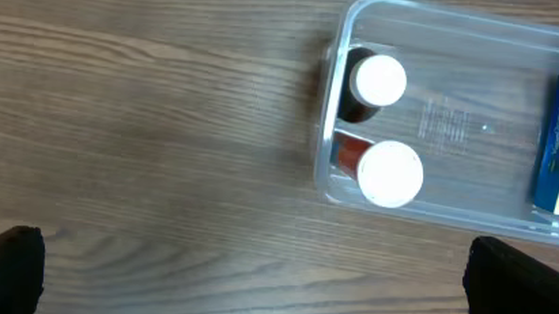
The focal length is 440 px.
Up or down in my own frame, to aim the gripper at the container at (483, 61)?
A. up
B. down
B

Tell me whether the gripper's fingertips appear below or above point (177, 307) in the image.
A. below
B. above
B

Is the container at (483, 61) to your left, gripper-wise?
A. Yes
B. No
B

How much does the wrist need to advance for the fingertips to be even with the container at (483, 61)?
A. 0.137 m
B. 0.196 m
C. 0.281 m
C

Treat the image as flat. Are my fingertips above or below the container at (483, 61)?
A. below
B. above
A

